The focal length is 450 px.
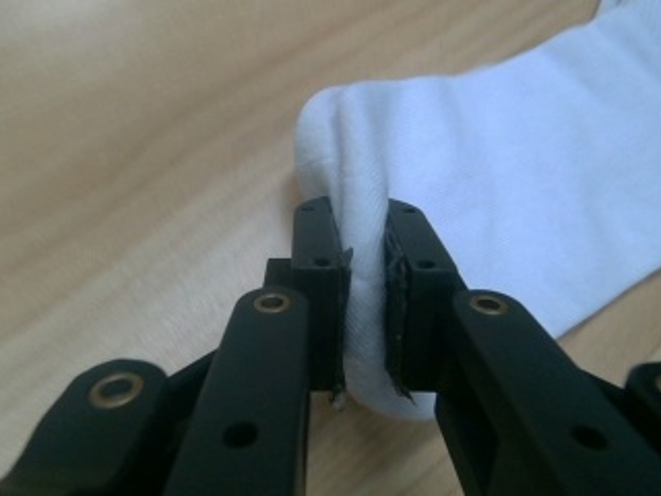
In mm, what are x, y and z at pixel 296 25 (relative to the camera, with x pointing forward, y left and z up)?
(156, 12, 78)

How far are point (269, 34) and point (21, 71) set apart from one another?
7.8cm

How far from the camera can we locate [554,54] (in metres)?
0.16

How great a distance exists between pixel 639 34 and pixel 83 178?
8.06 inches

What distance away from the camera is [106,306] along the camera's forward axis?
0.11 m

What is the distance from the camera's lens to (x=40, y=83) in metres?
0.13

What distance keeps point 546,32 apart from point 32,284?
196mm

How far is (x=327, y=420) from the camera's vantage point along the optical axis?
10.9cm

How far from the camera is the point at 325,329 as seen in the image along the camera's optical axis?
8.1 cm

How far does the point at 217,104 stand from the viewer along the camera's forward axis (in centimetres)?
13.9

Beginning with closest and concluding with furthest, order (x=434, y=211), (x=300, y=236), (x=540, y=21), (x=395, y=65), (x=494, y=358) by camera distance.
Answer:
(x=494, y=358), (x=300, y=236), (x=434, y=211), (x=395, y=65), (x=540, y=21)

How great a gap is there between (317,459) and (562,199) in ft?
0.32

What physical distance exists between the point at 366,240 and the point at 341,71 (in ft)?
0.26

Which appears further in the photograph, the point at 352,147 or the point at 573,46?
the point at 573,46

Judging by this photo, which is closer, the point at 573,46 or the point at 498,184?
the point at 498,184

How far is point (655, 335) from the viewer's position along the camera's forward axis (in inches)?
5.04

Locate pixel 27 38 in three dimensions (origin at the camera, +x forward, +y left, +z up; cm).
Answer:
(13.6, 9.4, 6.5)

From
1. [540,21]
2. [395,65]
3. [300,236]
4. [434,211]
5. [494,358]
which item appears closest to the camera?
[494,358]

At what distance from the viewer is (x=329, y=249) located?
8.5 cm

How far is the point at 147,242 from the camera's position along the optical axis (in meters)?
0.12

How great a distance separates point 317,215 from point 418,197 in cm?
3.4

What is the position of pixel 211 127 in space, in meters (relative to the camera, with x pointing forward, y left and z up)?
(0.135, 0.036, 0.037)

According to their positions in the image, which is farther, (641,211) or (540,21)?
(540,21)
